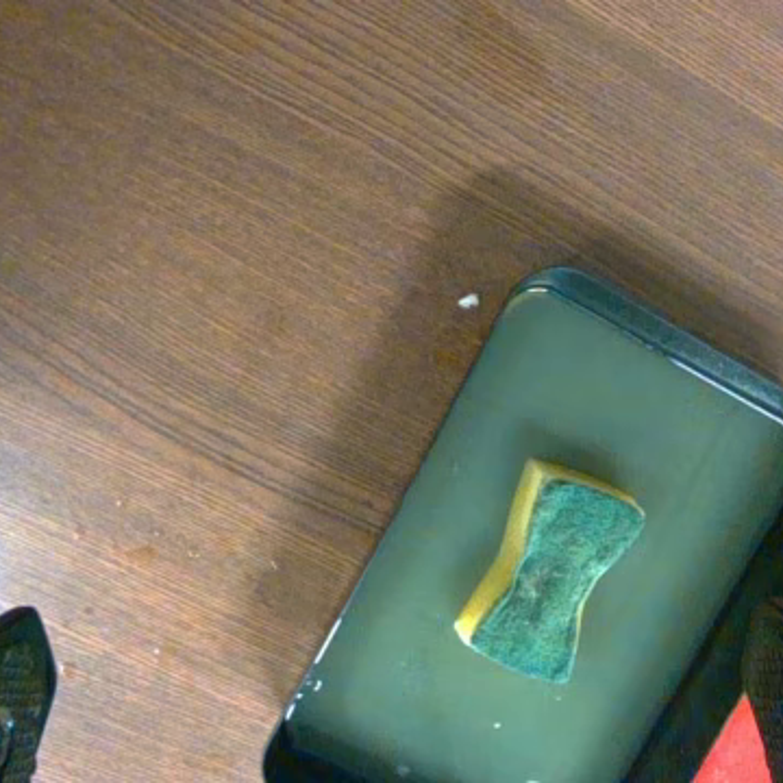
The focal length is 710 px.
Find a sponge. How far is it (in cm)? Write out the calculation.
Position in the image: (573, 529)
Edges: (505, 666), (592, 479)
Size in the image = sqrt((592 - 505)^2 + (666 - 479)^2) = 206 px
Actual size: about 9.7 cm
Distance from the camera = focal length * actual size / size in the image = 710 * 9.7 / 206 = 33.4 cm
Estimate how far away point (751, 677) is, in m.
0.095
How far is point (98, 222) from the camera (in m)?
0.322
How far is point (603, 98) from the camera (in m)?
0.333
